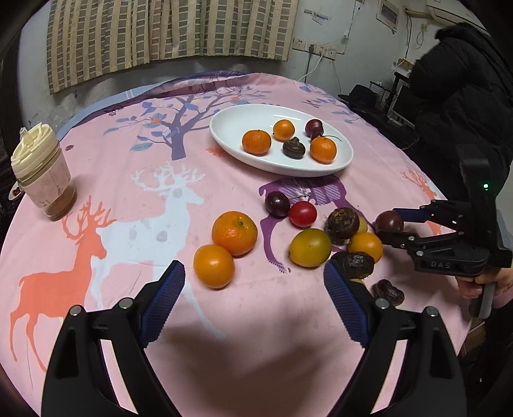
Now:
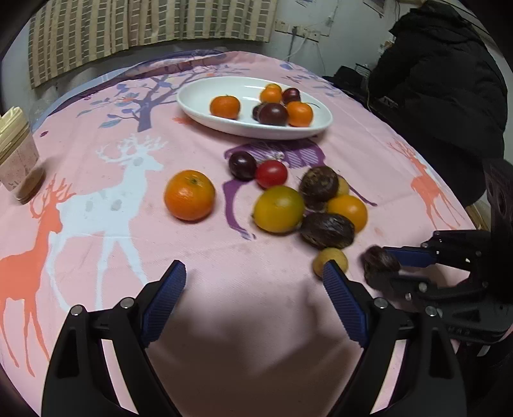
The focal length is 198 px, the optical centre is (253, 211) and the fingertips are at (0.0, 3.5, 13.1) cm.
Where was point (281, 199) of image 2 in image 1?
[313, 241]
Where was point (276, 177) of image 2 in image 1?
[307, 218]
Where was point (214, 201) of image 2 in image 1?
[256, 239]
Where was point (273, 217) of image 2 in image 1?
[307, 255]
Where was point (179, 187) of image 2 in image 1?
[228, 228]
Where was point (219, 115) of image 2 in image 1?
[252, 151]
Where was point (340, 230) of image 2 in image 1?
[360, 264]
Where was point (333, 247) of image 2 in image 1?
[354, 277]
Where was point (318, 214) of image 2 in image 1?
[343, 253]
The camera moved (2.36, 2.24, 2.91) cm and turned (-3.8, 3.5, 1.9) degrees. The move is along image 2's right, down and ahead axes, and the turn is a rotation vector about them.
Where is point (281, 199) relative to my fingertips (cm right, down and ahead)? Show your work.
In image 1: (313, 241)
Lens distortion: small
Without the rotation = (313, 241) rotated by (3.8, -3.5, -1.9) degrees = (300, 226)
Parallax in y = 226 - 199 = 27 px
Pixels from centre = 226 - 211 = 15 px
Depth = (focal length × move down - pixels from centre × move ahead) / parallax = (198 × 2.24 - 15 × 2.91) / 27 = (443.52 - 43.65) / 27 = 399.87 / 27 = 14.8 cm
Right of the camera = (x - centre x) × depth / focal length = (281 - 253) × 14.8 / 198 = 2.1 cm
Down from the camera = (y - centre y) × depth / focal length = (199 - 211) × 14.8 / 198 = -0.9 cm
Offset = (right, down, depth) - fingertips = (2.1, -0.9, 14.8) - (0.0, 3.5, 13.1) = (2.1, -4.4, 1.7) cm
If I closed now, would that point be between the fingertips? no
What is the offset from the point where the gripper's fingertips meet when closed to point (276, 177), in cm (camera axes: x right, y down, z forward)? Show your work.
In image 1: (307, 218)
Lens distortion: small
Without the rotation = (307, 218) rotated by (3.8, -3.5, -1.9) degrees = (294, 203)
Parallax in y = 203 - 177 = 26 px
Pixels from centre = 203 - 211 = -8 px
Depth = (focal length × move down - pixels from centre × move ahead) / parallax = (198 × 2.24 - (-8) × 2.91) / 26 = (443.52 - (-23.28)) / 26 = 466.8 / 26 = 18.0 cm
Right of the camera = (x - centre x) × depth / focal length = (276 - 253) × 18.0 / 198 = 2.1 cm
Down from the camera = (y - centre y) × depth / focal length = (177 - 211) × 18.0 / 198 = -3.1 cm
Offset = (right, down, depth) - fingertips = (2.1, -3.1, 18.0) - (0.0, 3.5, 13.1) = (2.1, -6.6, 4.9) cm
If I closed now, would that point be between the fingertips? no
